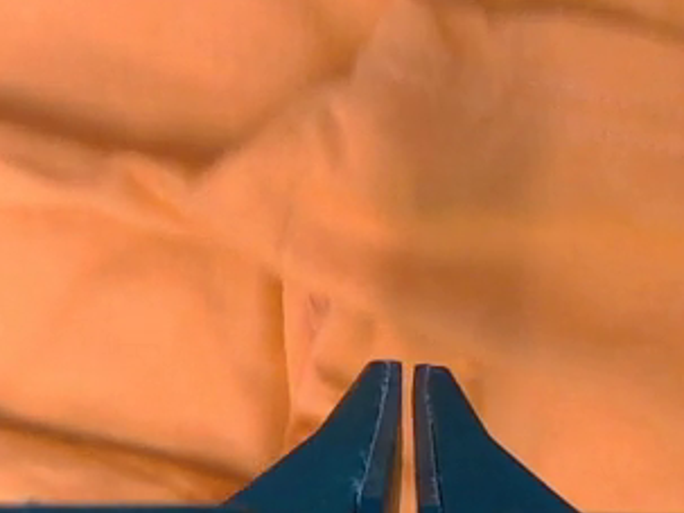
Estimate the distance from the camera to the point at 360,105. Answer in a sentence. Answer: Relative to the camera, the point at 360,105 sits at a depth of 0.190 m.
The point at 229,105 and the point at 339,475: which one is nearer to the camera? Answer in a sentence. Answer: Of the point at 229,105 and the point at 339,475, the shallower in depth is the point at 339,475.
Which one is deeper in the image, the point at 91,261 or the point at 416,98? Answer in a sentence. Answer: Comparing how far the point at 416,98 and the point at 91,261 are from the camera, the farther is the point at 91,261.
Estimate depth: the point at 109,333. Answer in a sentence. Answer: The point at 109,333 sits 0.225 m from the camera.
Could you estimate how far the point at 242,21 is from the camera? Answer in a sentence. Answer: The range from the camera to the point at 242,21 is 0.195 m.
